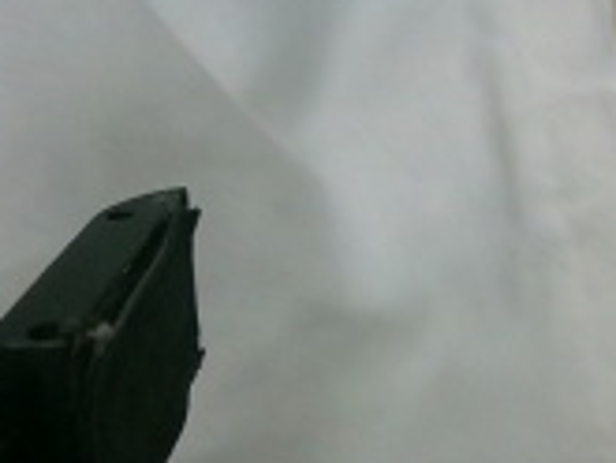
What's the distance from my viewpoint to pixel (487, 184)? 198 mm
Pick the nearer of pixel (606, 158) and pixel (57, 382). pixel (57, 382)
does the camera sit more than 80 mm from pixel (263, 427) yes
